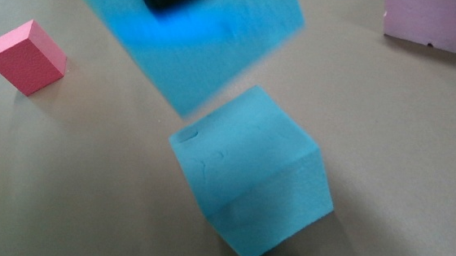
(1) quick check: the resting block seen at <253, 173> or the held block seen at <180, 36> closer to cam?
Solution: the held block
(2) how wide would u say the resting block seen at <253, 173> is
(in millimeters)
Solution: about 59 mm
